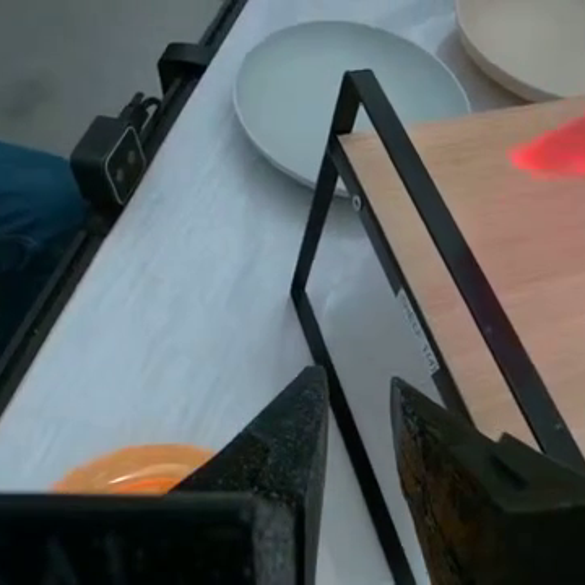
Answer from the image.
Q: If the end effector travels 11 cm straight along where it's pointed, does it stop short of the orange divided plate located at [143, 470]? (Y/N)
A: Y
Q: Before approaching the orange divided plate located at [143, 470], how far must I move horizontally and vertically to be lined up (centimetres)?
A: left: 9.8 cm / down: 13.8 cm
